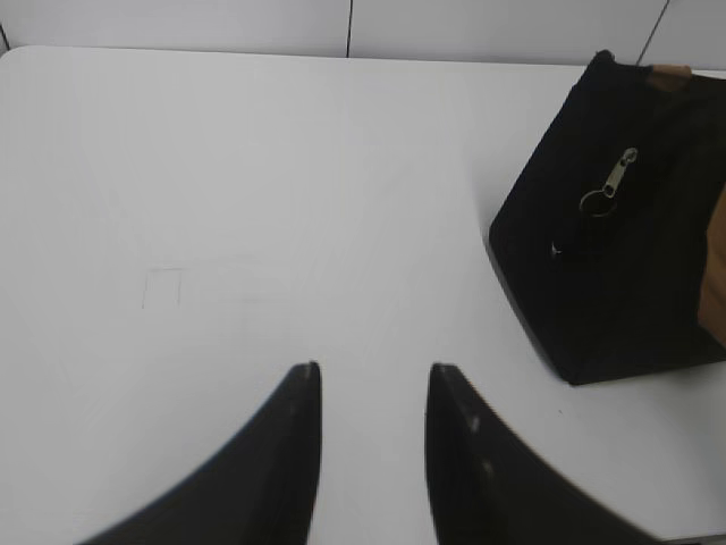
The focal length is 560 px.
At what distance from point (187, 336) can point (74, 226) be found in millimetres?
158

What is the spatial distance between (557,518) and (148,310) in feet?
1.33

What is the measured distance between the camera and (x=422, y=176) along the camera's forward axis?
563mm

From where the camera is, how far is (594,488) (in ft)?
1.19

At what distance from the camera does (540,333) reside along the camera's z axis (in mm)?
429

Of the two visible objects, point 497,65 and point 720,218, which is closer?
point 720,218

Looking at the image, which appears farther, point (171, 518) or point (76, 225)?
point (76, 225)

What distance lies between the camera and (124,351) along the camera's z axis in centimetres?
40.0

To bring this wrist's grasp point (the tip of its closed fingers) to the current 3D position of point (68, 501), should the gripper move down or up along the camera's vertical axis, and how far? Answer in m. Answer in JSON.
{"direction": "down", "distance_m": 0.109}

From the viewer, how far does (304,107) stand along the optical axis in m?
0.63

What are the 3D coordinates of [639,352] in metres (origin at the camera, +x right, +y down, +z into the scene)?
(0.192, 0.068, 0.391)

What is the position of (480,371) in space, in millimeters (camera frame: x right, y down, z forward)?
(87, 87, 413)

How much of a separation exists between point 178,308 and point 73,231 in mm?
128

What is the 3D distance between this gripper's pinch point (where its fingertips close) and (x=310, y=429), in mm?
23

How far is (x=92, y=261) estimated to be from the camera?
0.45 metres

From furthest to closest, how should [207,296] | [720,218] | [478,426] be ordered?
1. [207,296]
2. [720,218]
3. [478,426]

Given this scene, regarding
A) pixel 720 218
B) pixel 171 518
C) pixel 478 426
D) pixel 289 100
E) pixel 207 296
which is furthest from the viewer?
pixel 289 100

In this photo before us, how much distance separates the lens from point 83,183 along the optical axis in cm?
51.6

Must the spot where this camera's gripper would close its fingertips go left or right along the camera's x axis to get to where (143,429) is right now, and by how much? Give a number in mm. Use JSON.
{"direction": "left", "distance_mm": 144}

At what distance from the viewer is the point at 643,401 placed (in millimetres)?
410

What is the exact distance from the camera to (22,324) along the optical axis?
0.41 m

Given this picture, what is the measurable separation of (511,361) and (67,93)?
538mm

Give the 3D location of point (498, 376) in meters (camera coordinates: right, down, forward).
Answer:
(0.100, 0.090, 0.412)

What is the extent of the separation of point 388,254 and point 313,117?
21.7cm

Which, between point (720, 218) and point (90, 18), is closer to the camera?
point (720, 218)

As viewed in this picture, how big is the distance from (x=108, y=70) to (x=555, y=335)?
56.7cm

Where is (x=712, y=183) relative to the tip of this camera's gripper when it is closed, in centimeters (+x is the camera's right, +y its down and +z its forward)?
(19.5, -7.5, 19.8)
